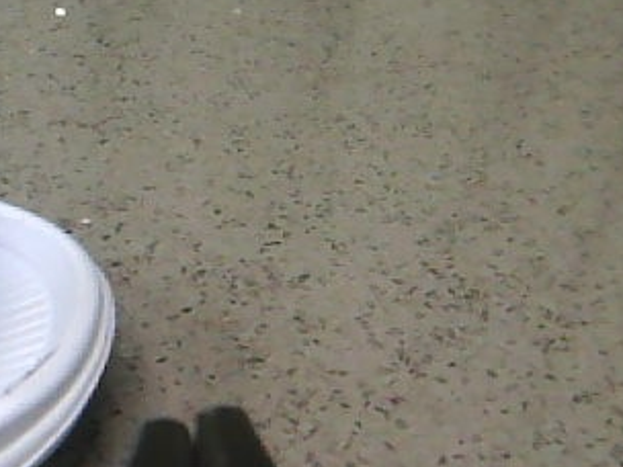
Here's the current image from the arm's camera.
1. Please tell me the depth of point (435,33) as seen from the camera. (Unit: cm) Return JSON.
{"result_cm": 41}
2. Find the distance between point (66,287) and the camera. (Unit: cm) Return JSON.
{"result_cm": 20}
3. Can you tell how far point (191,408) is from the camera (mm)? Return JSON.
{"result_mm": 212}
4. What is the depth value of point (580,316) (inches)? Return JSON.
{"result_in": 10}
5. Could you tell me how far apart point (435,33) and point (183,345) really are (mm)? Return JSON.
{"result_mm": 222}
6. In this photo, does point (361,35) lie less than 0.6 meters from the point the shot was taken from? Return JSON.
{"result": true}
